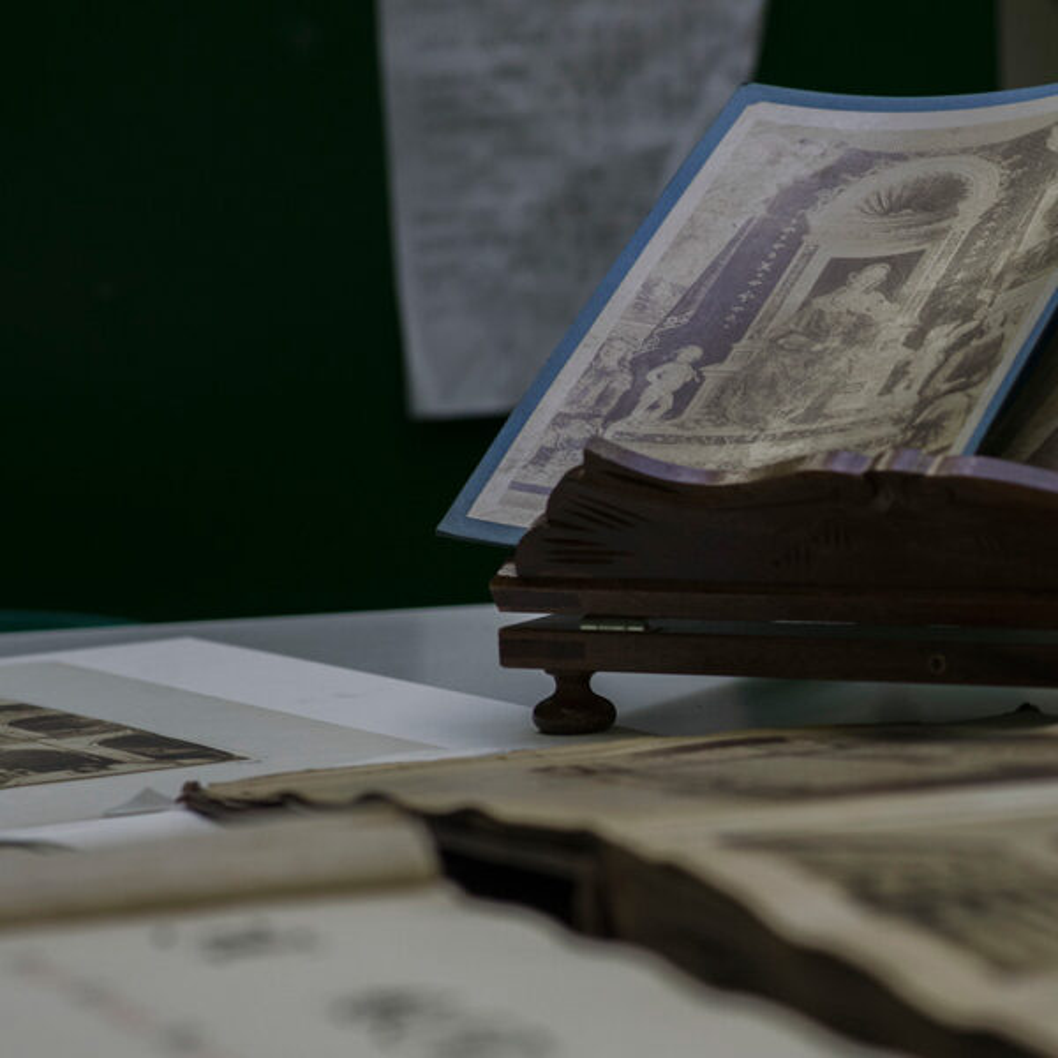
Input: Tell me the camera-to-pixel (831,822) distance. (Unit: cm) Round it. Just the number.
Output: 74
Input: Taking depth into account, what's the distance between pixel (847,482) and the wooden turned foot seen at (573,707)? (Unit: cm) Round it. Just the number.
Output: 15
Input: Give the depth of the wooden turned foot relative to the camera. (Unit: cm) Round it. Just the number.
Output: 102
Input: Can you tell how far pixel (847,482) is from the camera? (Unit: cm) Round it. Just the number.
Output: 94
